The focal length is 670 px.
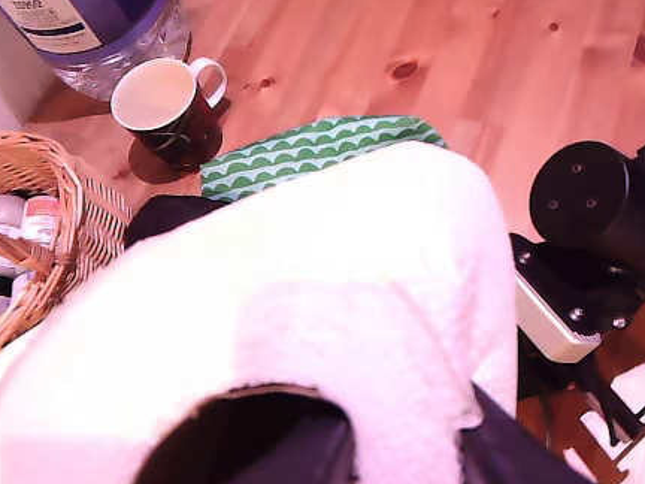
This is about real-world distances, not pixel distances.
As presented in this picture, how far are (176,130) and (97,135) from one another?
0.153 m

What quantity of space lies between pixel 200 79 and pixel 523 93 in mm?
310

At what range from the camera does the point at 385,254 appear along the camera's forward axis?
0.337 feet

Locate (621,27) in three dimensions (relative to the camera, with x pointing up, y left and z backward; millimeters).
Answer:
(208, -290, -637)

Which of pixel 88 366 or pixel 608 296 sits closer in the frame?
pixel 88 366

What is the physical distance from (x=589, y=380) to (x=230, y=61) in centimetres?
50.4

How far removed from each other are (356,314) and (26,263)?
1.489 feet

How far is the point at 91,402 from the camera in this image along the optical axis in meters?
0.103

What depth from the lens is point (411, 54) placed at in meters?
0.685

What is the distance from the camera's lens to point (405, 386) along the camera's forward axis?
0.320 feet

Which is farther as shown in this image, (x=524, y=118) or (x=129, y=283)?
(x=524, y=118)

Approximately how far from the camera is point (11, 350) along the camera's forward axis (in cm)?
51.0

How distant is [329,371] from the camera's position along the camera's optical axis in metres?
0.099

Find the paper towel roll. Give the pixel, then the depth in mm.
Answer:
(329, 309), 99 mm

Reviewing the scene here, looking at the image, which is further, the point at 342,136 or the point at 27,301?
the point at 342,136

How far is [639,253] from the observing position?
1.200ft

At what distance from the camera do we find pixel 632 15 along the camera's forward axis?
0.640 metres

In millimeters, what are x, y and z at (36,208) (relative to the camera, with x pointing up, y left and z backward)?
(29, 247, -615)
